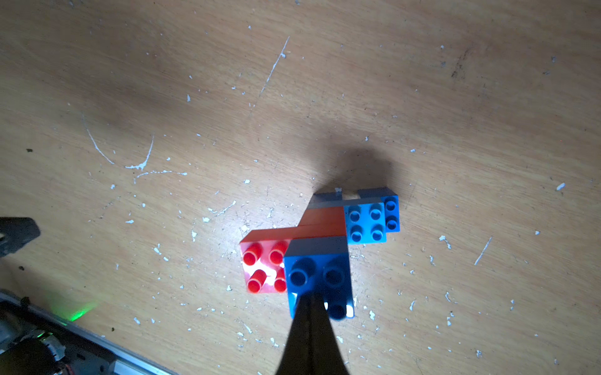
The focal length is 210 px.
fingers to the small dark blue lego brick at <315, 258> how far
around 0.9in
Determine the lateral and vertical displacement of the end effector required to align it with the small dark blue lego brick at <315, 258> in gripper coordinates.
0.2in to the right and 0.8in up
